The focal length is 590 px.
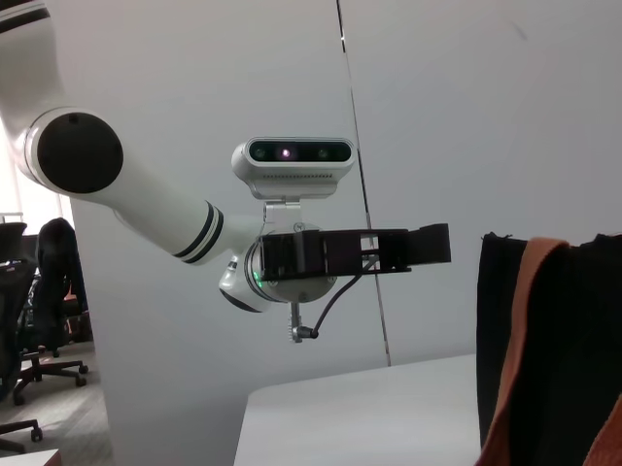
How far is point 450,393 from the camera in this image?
0.710m

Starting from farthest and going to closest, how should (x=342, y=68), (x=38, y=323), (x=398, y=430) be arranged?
(x=38, y=323) > (x=342, y=68) > (x=398, y=430)

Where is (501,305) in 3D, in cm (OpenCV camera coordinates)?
(8.2, 3.2, 26.5)

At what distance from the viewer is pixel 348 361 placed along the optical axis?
84.4 centimetres

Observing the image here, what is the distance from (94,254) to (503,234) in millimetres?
576

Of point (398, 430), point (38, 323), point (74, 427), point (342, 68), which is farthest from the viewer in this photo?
point (38, 323)

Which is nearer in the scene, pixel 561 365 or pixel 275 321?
pixel 561 365

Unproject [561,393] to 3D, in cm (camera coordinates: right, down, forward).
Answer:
(9.4, 6.2, 22.9)

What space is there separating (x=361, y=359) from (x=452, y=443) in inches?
10.69

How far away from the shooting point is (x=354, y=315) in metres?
0.841

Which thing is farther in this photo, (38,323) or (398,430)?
(38,323)

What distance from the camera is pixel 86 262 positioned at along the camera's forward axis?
32.21 inches

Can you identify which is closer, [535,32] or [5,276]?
[535,32]

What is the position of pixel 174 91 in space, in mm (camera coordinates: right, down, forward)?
(-197, -196, 812)

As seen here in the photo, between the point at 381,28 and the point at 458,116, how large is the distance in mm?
164

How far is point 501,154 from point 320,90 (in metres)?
0.274

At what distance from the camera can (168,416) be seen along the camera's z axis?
83.3cm

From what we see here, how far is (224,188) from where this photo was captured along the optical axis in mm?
821

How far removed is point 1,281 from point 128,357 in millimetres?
2096

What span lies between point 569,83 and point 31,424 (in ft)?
7.755

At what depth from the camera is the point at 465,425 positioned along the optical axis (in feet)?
2.032

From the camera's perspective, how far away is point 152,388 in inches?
32.67

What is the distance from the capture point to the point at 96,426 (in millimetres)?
2362
